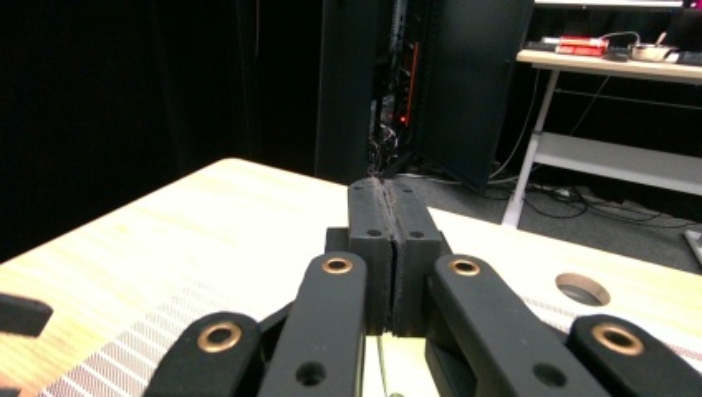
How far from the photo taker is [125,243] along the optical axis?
1.354 feet

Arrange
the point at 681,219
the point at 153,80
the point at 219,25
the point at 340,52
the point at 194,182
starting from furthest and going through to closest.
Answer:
the point at 681,219
the point at 340,52
the point at 219,25
the point at 153,80
the point at 194,182

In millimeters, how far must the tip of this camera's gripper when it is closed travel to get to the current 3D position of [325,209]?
382

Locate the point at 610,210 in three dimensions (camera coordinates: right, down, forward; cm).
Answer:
(128.6, 6.1, 176.4)

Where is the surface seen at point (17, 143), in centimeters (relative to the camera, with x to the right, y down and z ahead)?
(-82.6, -13.8, 88.9)

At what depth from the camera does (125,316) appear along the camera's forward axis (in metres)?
0.32

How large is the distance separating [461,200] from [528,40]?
78.8 cm

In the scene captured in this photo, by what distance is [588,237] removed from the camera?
61.43 inches

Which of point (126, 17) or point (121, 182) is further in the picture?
point (121, 182)

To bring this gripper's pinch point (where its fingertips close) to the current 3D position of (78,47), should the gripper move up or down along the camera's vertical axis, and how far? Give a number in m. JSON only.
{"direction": "up", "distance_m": 0.405}

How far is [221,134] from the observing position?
1427 millimetres

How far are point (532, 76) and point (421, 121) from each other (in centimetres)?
56.9

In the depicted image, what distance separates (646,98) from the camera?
1.50m

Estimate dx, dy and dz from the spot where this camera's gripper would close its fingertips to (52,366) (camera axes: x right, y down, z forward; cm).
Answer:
(-23.8, 12.3, 16.4)

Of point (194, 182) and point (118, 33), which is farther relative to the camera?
point (118, 33)

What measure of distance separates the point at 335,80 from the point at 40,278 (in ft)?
4.07

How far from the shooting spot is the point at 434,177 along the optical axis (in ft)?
6.66

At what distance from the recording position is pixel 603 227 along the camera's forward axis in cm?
163.3

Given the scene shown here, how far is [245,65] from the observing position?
1.33 m

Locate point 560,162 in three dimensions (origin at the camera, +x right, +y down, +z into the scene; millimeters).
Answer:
(949, -160, 1612)

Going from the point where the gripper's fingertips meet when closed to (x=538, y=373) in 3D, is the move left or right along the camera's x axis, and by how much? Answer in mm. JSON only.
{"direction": "right", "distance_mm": 18}

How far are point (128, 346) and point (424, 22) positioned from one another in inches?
72.42

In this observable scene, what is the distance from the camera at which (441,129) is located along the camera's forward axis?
1835 millimetres

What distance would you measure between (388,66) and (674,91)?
1.21 m

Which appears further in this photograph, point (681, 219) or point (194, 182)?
point (681, 219)

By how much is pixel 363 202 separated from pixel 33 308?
0.26m

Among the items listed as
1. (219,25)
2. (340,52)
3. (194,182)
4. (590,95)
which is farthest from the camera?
(590,95)
